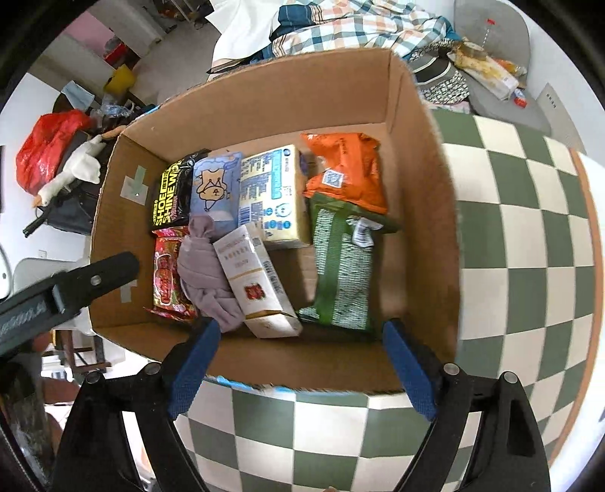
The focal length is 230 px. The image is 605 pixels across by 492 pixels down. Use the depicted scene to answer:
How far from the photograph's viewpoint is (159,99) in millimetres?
1523

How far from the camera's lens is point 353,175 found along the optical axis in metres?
0.19

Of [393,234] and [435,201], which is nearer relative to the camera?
[435,201]

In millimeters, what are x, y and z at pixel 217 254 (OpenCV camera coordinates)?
(-80, -3, 219)

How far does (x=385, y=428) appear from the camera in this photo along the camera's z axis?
194 mm

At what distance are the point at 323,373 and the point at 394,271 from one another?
12.3 centimetres

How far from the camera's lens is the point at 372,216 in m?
0.19

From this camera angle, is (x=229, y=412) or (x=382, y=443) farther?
(x=229, y=412)

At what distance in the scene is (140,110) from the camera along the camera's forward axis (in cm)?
115.0

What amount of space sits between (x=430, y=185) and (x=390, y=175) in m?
0.09

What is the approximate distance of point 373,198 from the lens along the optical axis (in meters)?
0.20

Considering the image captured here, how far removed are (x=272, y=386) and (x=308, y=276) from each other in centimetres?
12.9

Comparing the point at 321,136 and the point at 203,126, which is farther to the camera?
the point at 203,126

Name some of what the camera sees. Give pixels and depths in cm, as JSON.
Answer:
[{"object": "green pack", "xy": [340, 272], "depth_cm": 17.4}, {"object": "cloth", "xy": [208, 272], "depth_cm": 21.7}, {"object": "carton", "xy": [261, 284], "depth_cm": 19.9}]

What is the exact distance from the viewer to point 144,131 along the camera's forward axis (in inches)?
8.62

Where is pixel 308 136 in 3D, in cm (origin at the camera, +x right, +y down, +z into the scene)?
(0.9, -12.0, 20.9)

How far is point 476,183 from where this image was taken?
20.3 centimetres
